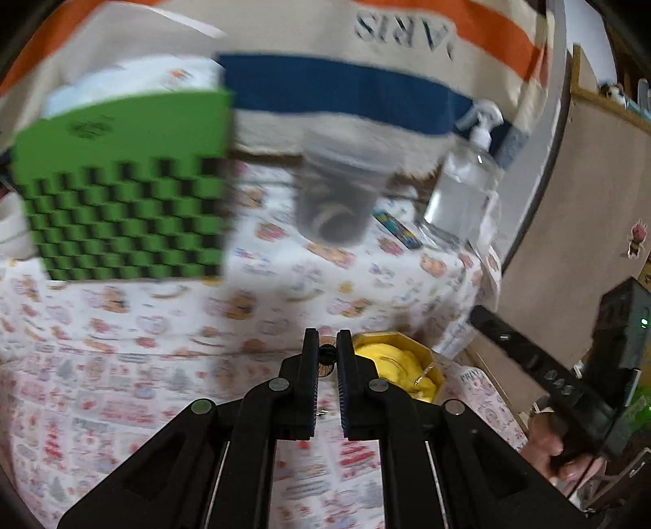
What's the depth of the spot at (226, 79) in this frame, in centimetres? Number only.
17.1

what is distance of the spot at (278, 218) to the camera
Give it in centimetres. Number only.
26.3

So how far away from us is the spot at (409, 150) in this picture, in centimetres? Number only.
23.6

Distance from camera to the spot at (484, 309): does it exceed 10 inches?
nope

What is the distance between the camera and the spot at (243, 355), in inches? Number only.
10.9

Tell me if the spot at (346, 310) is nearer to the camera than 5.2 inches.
nope

